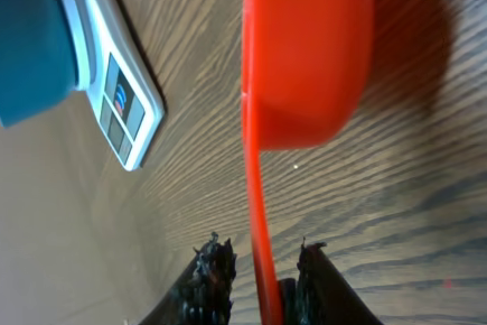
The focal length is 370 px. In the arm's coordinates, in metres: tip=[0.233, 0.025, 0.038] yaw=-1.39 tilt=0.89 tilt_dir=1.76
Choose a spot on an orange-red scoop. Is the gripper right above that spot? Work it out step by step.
Orange-red scoop: at (308, 14)
Where the gripper would land: (390, 189)
Error right in the picture ≈ -0.007 m
Error up in the picture ≈ 0.060 m
Picture right, in the arm's axes = (cos(yaw), sin(yaw)) = (cos(-1.39), sin(-1.39)) = (0.180, -0.984)
Picture up, in the arm's axes = (-sin(yaw), cos(yaw)) = (0.984, 0.180)
Move = error right × picture right + error up × picture up = -0.007 × (0.180, -0.984) + 0.060 × (0.984, 0.180) = (0.058, 0.018) m
Target = tip + move = (0.233, 0.025) + (0.058, 0.018) = (0.291, 0.043) m
Length of the move = √(0.058² + 0.018²) = 0.061 m
Lined up (within 0.02 m)? 0.061 ≥ 0.02, so no
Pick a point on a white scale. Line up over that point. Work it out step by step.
White scale: at (116, 84)
Where the gripper would land: (390, 189)
Error right in the picture ≈ -0.237 m
Error up in the picture ≈ -0.019 m (as if seen from straight overhead; perspective puts the point's pixel above the landing spot)
Picture right, in the arm's axes = (cos(yaw), sin(yaw)) = (cos(-1.39), sin(-1.39)) = (0.180, -0.984)
Picture up, in the arm's axes = (-sin(yaw), cos(yaw)) = (0.984, 0.180)
Move = error right × picture right + error up × picture up = -0.237 × (0.180, -0.984) + (-0.019) × (0.984, 0.180) = (-0.061, 0.230) m
Target = tip + move = (0.233, 0.025) + (-0.061, 0.230) = (0.172, 0.255) m
Length of the move = √((-0.061)² + 0.230²) = 0.238 m
Lined up before the move (within 0.02 m)? 0.238 ≥ 0.02, so no
